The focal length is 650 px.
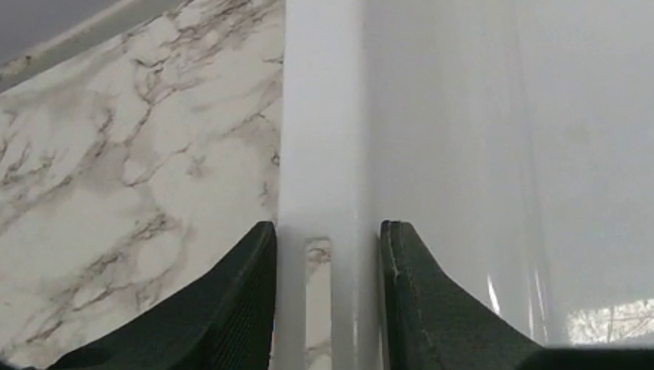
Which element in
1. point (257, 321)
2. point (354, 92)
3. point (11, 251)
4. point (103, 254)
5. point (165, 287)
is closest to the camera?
point (257, 321)

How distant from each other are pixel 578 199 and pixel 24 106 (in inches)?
16.85

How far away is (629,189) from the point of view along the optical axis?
0.27 m

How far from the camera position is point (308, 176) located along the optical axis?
136 mm

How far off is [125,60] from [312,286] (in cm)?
39.5

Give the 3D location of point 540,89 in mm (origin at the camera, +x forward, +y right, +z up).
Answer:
(283, 96, 43)

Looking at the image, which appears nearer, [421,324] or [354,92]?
[421,324]

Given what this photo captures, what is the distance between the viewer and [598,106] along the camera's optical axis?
0.928 feet

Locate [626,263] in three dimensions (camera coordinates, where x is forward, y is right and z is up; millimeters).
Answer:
(260, 124, -32)

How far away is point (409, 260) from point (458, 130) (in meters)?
0.17

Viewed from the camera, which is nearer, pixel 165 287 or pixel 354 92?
pixel 354 92

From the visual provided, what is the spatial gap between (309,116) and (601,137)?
18.7 centimetres

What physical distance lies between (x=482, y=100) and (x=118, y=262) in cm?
26.2

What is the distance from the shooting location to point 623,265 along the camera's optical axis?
0.854ft

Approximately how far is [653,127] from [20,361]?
40.1 centimetres

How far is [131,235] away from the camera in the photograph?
0.42 metres

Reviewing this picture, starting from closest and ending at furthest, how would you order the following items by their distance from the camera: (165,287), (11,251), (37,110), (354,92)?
(354,92) < (165,287) < (11,251) < (37,110)

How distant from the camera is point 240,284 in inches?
4.09

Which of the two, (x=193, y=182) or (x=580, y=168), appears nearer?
(x=580, y=168)

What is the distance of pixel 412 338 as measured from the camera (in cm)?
8.4

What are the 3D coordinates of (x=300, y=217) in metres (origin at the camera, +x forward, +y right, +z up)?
(0.134, -0.005, -0.007)

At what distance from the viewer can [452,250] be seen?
0.26 m

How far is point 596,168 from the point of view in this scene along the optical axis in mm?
276
